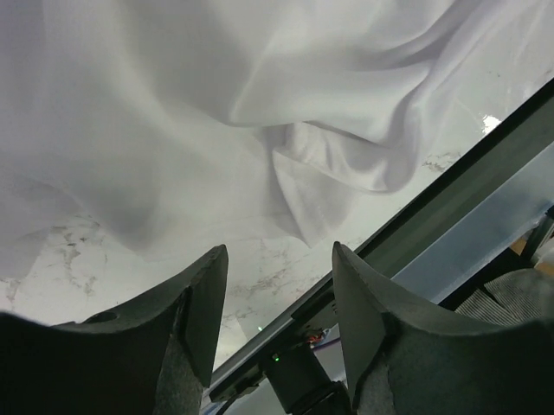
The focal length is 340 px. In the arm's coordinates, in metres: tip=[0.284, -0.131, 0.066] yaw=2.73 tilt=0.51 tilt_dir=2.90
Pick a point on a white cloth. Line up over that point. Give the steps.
White cloth: pixel (191, 121)
Where the gripper would land: (227, 177)
Offset right in the picture ≈ -0.014 m
Offset up in the picture ≈ 0.040 m
Picture right, in the arm's axes = (cos(yaw), sin(yaw)) = (cos(2.73), sin(2.73)) = (-0.916, 0.400)
Picture up, in the arm's axes = (-sin(yaw), cos(yaw)) = (-0.400, -0.916)
Move = offset right × picture right + offset up × picture up = -0.014 × (-0.916, 0.400) + 0.040 × (-0.400, -0.916) = (-0.003, -0.042) m
Goal = tip + move = (0.284, -0.131) + (-0.003, -0.042) = (0.281, -0.173) m
Distance to move = √((-0.003)² + (-0.042)²) = 0.042 m
Already lined up (within 0.02 m)? 0.042 ≥ 0.02, so no
